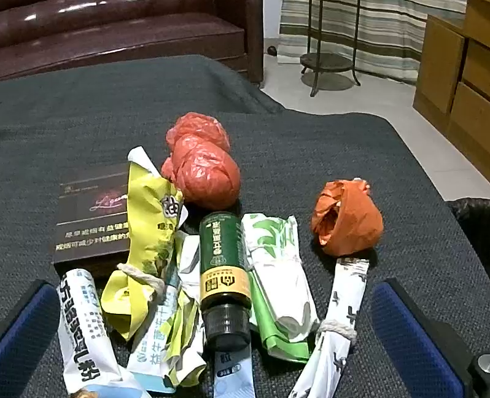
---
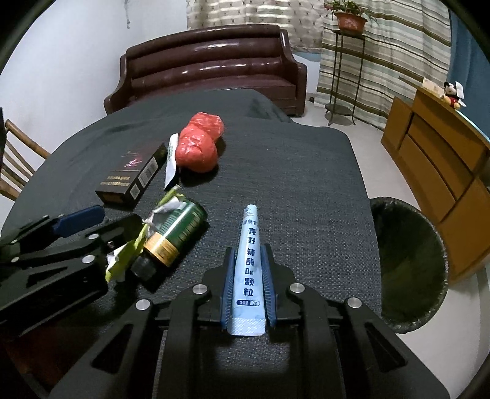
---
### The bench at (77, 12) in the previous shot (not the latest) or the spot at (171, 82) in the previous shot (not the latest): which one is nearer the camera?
The spot at (171, 82) in the previous shot (not the latest).

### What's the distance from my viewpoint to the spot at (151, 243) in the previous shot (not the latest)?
0.164 m from the camera.

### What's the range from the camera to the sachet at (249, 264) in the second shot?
Estimated at 0.105 m.

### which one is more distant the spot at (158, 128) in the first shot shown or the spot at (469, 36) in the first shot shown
The spot at (469, 36) in the first shot shown is deeper.

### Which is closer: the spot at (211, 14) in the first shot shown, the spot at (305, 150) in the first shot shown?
The spot at (305, 150) in the first shot shown, I think.

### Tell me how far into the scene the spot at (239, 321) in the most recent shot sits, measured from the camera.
Roughly 0.085 m from the viewpoint.

